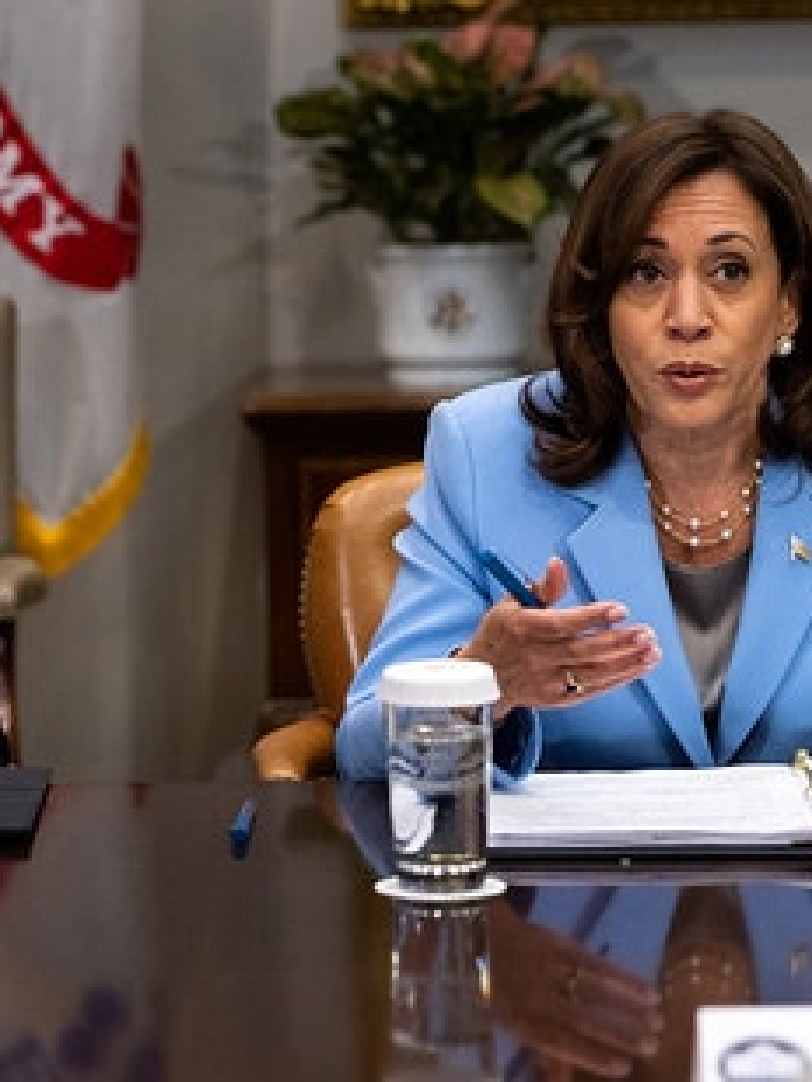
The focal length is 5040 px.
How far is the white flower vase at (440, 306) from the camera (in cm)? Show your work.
Edge pixels: (366, 278), (532, 278)
Actual size ≈ 29.1 cm
Apparent size = 532 - 366 = 166 px
Distance = focal length × actual size / apparent size = 5040 × 29.1 / 166 = 883.5 cm
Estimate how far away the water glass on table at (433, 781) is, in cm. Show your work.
Edge pixels: (442, 659), (440, 904)
Actual size ≈ 20.0 cm
Apparent size = √((442 - 440)² + (904 - 659)²) = 245 px
Distance = focal length × actual size / apparent size = 5040 × 20.0 / 245 = 411.4 cm
